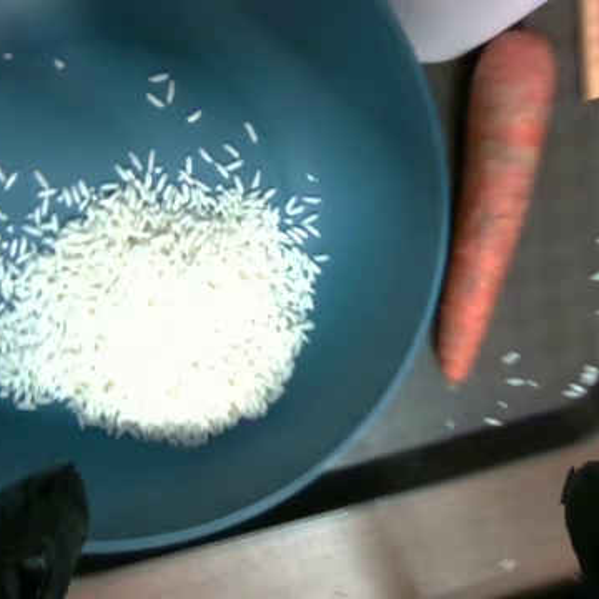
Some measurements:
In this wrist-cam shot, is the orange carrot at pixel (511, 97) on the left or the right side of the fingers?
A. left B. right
B
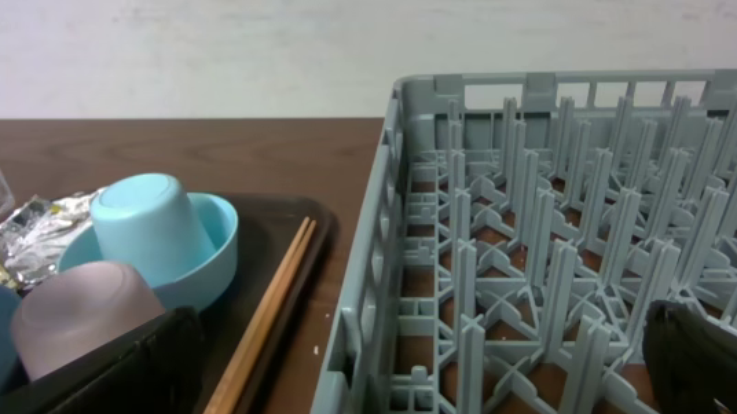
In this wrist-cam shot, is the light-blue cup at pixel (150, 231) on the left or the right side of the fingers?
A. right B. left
B
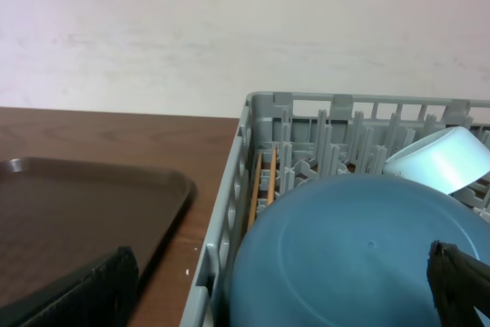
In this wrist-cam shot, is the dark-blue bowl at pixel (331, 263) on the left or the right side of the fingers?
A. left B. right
B
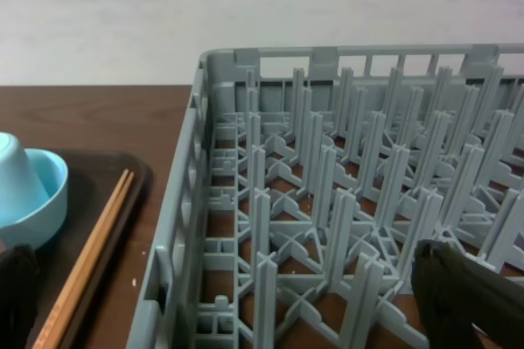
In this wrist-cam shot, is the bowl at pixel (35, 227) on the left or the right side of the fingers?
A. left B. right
A
